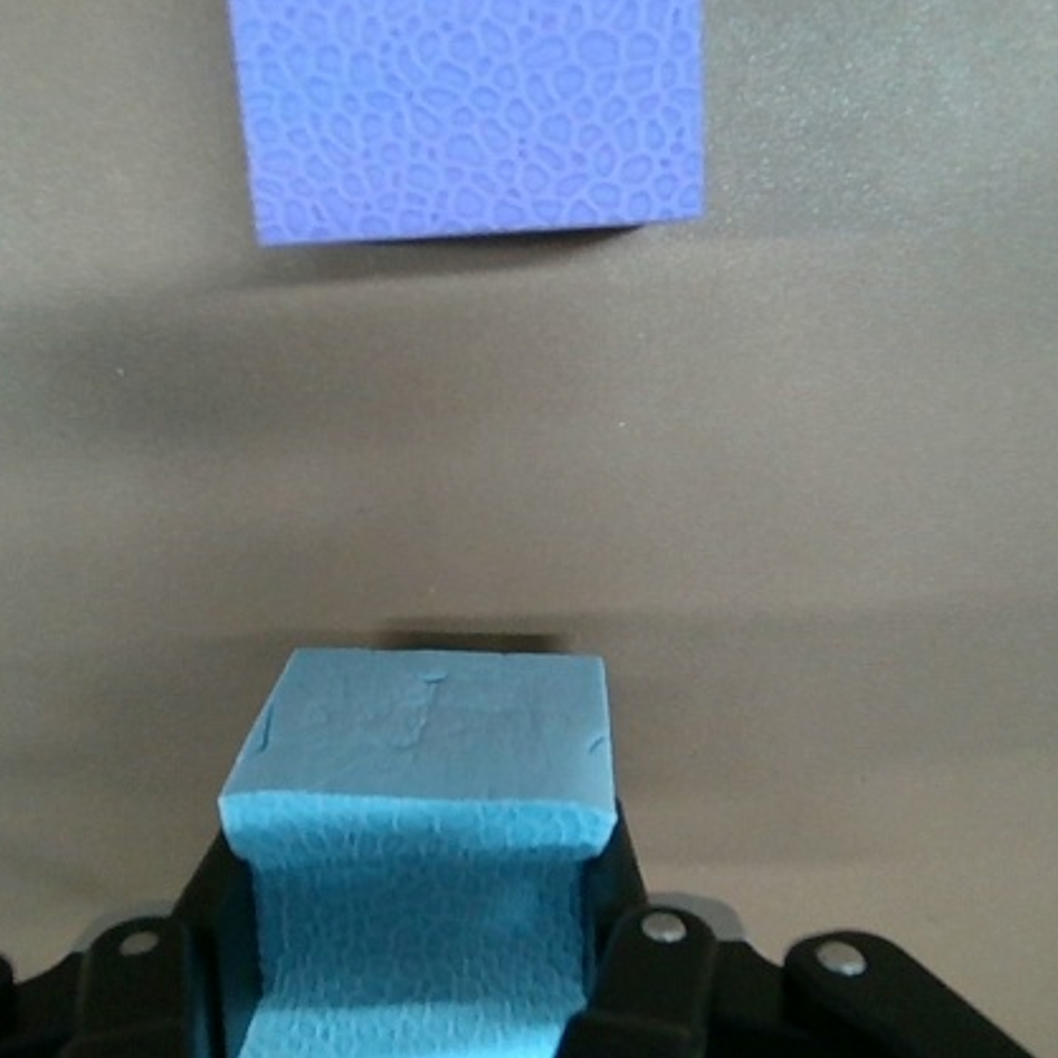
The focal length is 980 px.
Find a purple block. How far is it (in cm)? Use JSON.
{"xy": [461, 64], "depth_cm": 11.8}
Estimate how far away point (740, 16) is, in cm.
16.8
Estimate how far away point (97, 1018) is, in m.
0.102
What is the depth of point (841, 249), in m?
0.177
